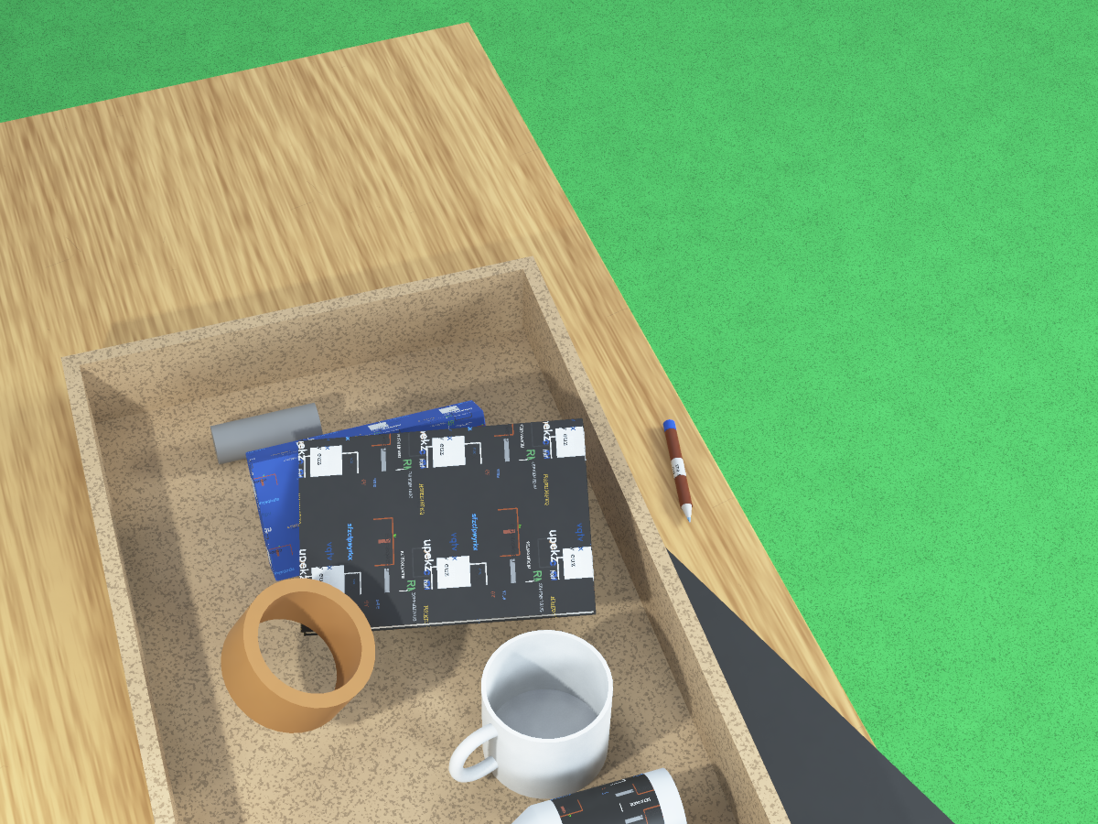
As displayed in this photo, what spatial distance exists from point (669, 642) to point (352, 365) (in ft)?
1.294

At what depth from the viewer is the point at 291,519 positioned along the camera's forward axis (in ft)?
4.480

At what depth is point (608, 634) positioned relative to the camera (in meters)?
1.372

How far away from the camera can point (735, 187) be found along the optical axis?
3067mm

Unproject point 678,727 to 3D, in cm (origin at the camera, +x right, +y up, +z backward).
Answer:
(9.5, -23.1, -132.0)

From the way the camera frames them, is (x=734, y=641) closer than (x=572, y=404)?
Yes

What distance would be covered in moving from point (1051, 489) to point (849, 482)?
29.8 centimetres

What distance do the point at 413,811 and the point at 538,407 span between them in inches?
15.32

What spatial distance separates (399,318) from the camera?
152.3 centimetres

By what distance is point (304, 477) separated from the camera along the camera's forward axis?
52.96 inches

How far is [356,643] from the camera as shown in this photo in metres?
1.265

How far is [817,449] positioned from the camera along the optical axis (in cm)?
269.0

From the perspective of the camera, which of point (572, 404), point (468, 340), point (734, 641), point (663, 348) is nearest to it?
point (734, 641)

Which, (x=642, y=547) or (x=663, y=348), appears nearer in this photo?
(x=642, y=547)

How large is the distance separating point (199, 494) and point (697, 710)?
1.457 ft

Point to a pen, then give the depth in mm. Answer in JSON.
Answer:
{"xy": [678, 468], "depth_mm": 1471}

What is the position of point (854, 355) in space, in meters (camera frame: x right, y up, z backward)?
(0.478, 0.088, -2.816)

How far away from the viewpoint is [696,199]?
304.6 cm
